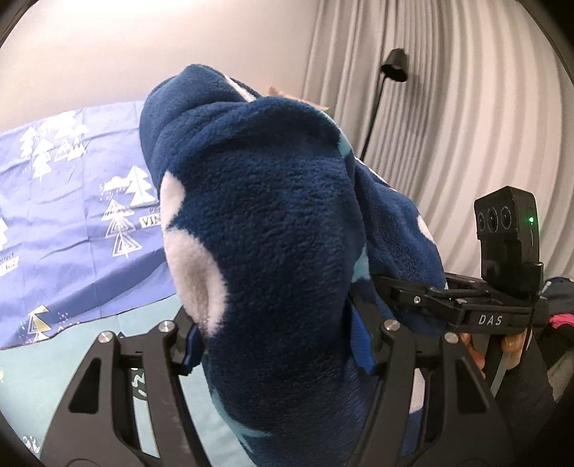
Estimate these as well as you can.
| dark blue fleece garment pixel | (272, 223) |
